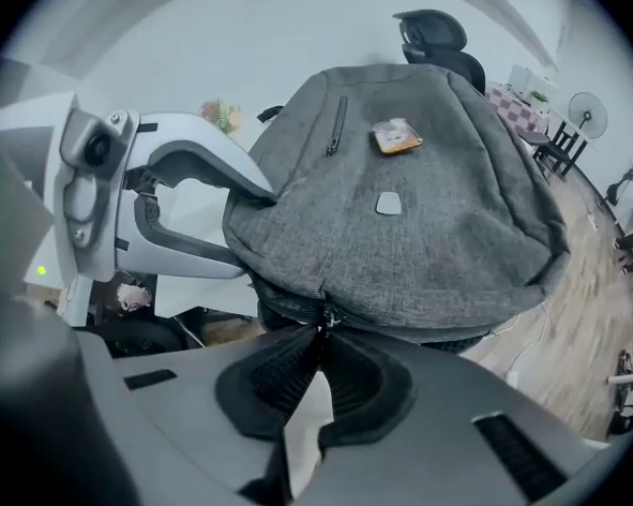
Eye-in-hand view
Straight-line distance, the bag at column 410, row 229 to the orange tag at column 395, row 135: 11 cm.
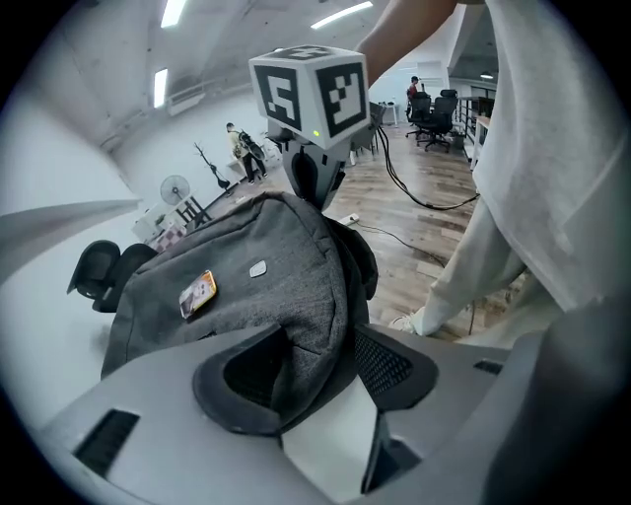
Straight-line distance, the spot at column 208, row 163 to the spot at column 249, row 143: 122 cm.
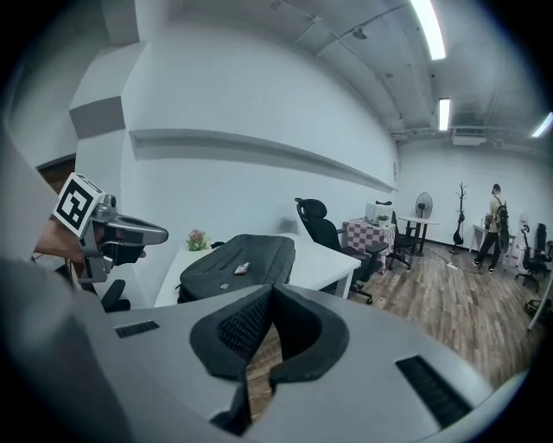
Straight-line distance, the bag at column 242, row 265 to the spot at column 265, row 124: 99 cm.
